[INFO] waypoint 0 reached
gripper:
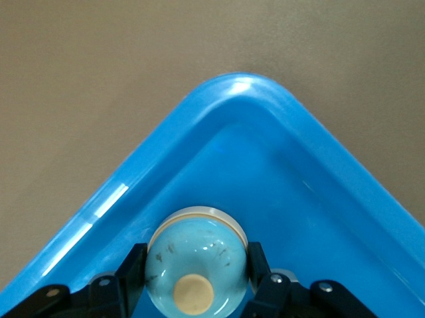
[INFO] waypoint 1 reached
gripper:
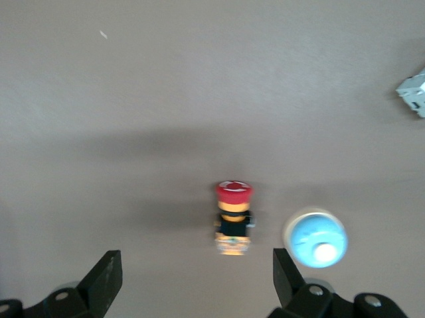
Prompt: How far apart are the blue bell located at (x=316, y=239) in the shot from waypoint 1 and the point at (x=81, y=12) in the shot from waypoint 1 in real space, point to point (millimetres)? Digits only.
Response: 342

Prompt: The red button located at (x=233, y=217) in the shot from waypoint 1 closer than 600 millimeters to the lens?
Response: Yes.

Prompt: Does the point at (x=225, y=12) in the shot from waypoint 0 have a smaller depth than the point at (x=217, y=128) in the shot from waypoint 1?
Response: Yes.

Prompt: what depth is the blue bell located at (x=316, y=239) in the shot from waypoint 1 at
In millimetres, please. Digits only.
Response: 265

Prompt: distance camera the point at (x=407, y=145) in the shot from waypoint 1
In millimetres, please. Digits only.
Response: 277

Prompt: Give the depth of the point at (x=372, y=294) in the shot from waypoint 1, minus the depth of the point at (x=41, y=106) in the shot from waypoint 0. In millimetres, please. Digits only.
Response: -73

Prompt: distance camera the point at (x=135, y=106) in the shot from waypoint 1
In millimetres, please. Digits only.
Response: 282

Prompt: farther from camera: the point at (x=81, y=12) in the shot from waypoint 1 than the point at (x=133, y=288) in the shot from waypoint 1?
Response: No.

